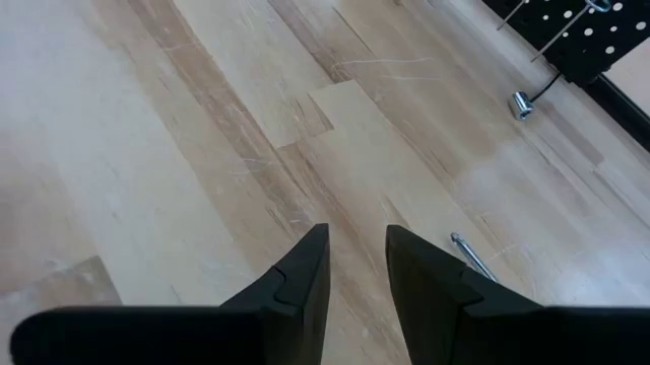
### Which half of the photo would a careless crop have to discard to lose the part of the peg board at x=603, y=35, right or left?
right

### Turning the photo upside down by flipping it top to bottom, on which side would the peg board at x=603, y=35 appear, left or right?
right

